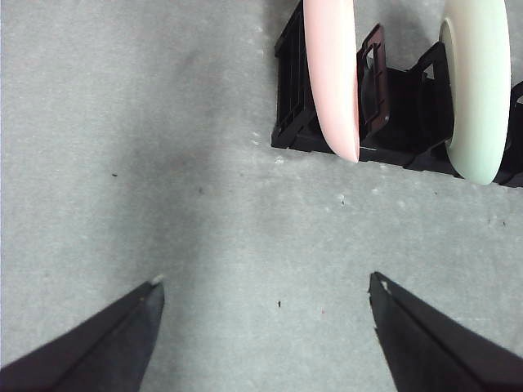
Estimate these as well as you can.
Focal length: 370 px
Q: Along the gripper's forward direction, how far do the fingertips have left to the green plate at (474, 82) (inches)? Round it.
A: 7 in.
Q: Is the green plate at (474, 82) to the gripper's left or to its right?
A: Right.
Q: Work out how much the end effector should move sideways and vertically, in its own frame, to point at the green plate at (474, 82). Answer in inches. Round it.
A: Right 6 in, up 2 in.
